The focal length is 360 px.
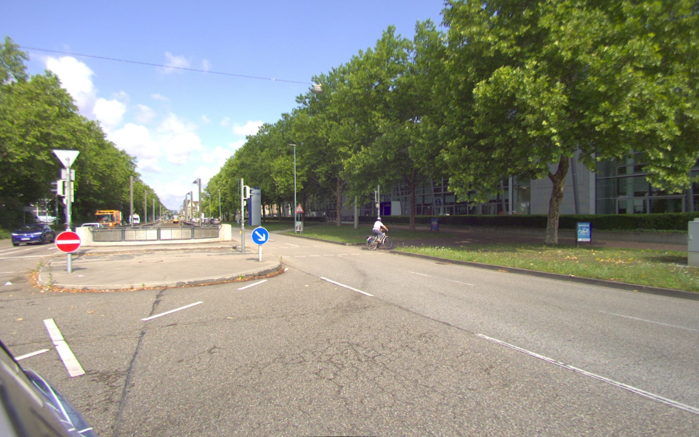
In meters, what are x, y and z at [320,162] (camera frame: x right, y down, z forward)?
(-2.56, -5.66, 38.85)

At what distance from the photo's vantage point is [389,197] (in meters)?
26.8

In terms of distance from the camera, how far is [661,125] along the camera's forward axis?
1159cm

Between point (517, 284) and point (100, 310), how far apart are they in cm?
1097

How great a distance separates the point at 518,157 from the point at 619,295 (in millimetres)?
7316

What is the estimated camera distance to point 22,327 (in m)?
6.17

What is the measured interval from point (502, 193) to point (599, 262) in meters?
4.71

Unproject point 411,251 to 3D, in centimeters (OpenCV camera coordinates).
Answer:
(396, 196, 2138)

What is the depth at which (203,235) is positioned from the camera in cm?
2016

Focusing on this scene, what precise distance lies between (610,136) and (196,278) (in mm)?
14272

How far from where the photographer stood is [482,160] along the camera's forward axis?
15488mm

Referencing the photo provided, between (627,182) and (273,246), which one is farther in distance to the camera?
(627,182)

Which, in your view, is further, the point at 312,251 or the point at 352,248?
the point at 352,248

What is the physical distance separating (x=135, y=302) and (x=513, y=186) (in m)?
14.4

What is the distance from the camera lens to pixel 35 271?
41.1 ft

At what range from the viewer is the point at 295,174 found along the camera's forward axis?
124 ft

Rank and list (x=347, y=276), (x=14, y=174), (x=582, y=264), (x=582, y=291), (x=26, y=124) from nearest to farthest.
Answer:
(x=582, y=291) → (x=347, y=276) → (x=582, y=264) → (x=26, y=124) → (x=14, y=174)

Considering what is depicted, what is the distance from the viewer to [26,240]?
86.4 ft

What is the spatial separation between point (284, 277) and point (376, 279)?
3.00 m

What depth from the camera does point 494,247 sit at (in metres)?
22.9

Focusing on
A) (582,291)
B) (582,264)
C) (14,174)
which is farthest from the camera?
(14,174)

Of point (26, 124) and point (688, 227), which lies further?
point (26, 124)

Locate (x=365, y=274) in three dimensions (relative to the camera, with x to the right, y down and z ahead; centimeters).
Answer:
(75, 194, 1260)
